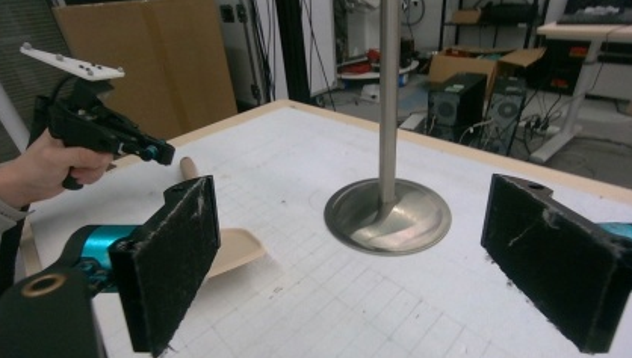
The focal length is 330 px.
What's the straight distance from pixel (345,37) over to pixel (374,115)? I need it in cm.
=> 124.0
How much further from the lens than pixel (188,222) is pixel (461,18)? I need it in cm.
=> 286.1
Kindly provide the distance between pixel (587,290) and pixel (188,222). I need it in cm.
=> 8.5
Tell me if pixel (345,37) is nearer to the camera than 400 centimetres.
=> Yes.
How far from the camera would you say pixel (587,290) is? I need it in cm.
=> 6.3
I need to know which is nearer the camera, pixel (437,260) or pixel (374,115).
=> pixel (437,260)
